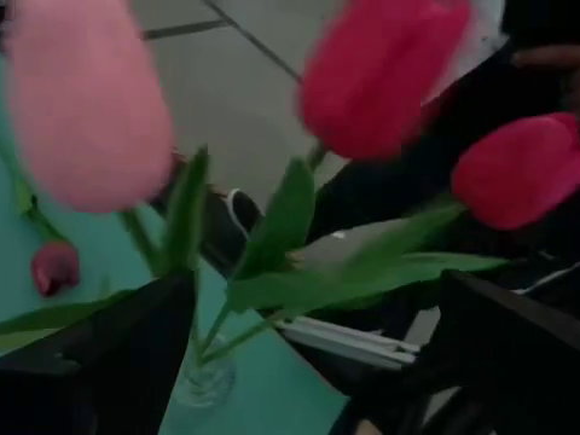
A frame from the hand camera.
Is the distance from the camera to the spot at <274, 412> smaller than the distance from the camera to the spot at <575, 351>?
nope
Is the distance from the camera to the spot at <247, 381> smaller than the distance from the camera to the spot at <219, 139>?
yep
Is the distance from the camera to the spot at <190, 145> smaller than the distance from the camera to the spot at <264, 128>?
yep
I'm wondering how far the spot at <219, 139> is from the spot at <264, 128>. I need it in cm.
27.0
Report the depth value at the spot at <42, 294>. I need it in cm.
32.1
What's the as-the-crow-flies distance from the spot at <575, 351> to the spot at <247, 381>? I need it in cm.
34.4
